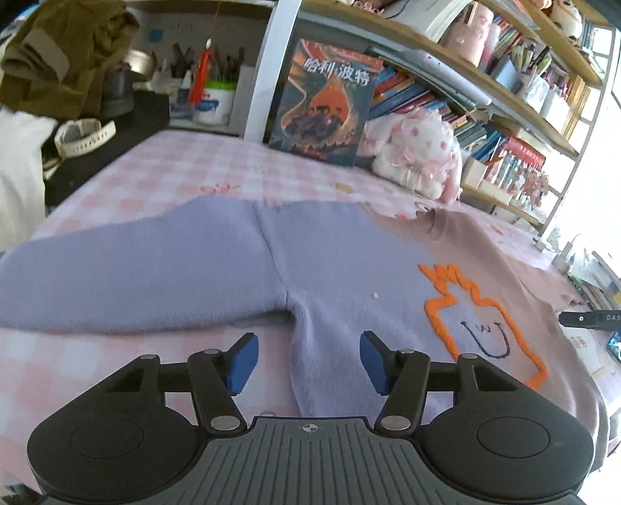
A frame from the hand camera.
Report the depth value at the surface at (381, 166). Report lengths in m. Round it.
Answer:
0.54 meters
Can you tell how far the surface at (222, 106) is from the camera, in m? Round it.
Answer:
0.53 meters
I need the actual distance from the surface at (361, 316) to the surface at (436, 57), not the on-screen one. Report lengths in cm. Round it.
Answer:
63 centimeters
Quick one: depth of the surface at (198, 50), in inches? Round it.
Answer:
23 inches
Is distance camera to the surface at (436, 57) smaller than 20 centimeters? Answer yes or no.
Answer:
no
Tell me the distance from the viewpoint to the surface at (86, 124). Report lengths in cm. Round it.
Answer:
29 centimeters
